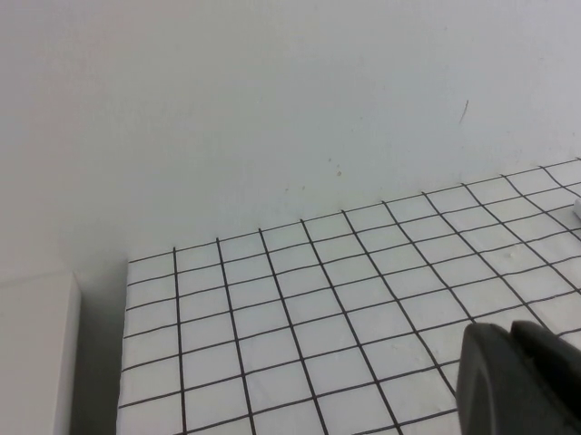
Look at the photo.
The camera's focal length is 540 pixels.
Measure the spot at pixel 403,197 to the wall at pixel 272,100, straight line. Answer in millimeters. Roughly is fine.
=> approx. 208 mm
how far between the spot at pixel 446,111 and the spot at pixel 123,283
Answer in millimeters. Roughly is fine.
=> approx. 425 mm
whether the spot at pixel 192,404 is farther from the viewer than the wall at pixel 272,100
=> no
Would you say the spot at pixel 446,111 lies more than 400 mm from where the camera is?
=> yes
